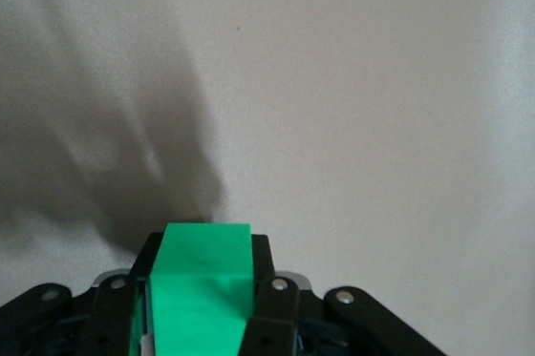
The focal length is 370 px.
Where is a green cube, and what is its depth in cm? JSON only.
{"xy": [203, 280], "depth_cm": 12.1}
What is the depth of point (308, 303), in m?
0.115
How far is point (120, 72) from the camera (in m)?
0.134
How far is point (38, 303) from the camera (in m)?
0.105
